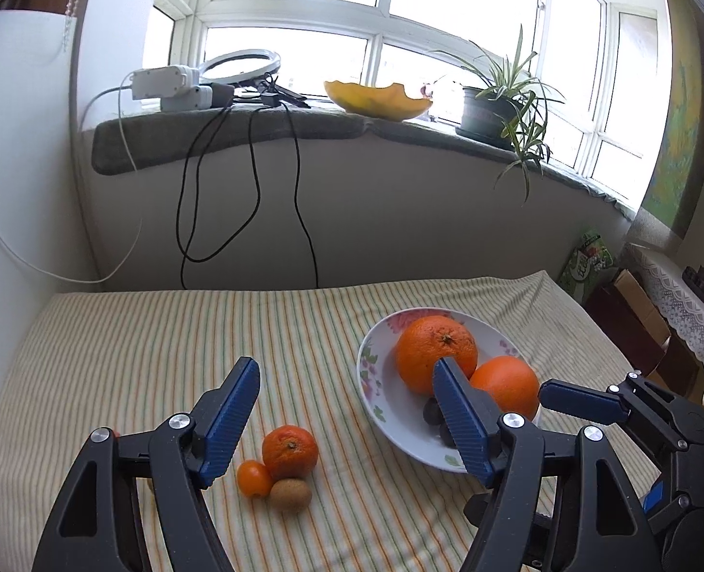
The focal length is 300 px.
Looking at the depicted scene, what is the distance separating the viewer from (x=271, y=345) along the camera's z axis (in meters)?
0.277

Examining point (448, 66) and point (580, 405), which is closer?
point (580, 405)

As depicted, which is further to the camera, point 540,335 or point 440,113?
point 440,113

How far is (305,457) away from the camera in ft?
0.560

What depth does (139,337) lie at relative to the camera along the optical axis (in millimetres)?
245

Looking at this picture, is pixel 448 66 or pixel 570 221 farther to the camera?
pixel 448 66

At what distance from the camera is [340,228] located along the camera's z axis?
0.487 metres

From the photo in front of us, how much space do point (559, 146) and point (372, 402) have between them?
1996mm

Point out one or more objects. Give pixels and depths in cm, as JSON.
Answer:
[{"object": "mandarin", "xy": [289, 452], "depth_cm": 16.8}, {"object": "potted plant", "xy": [503, 106], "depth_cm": 42.7}, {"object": "striped table", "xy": [159, 339], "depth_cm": 25.0}, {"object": "kiwi", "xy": [290, 494], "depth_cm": 15.1}, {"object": "yellow bowl", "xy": [377, 99], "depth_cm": 38.3}, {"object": "white flowered plate", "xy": [386, 426], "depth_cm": 19.4}]

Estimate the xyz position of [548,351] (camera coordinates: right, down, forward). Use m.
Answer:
(0.260, 0.086, 0.324)

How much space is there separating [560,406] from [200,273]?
497 millimetres

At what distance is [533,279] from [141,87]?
28.78 inches

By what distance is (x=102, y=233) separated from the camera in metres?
0.356

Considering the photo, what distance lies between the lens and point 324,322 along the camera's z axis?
31.5cm

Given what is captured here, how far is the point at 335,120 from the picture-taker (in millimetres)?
382

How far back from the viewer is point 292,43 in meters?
0.849

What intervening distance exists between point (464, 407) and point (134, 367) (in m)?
0.276

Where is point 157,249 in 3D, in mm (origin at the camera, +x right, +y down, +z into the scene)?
(-309, -57, 398)
